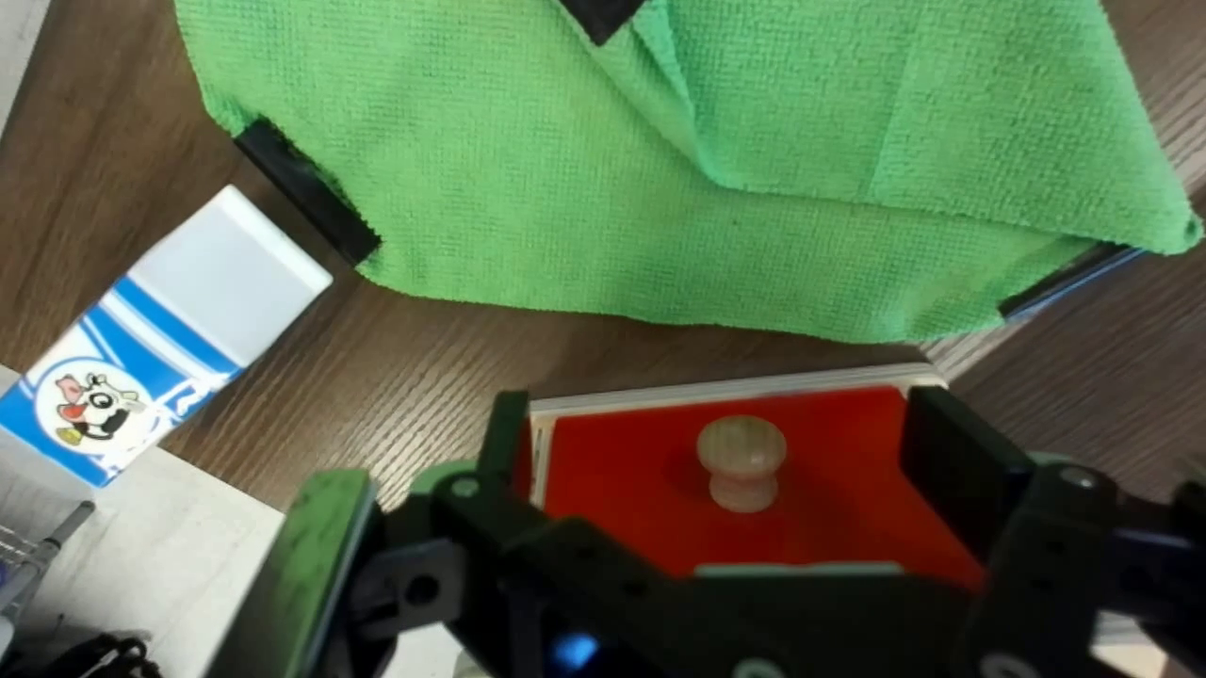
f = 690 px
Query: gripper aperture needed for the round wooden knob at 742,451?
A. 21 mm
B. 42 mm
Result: A. 21 mm
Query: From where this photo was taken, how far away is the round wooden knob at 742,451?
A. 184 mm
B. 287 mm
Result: A. 184 mm
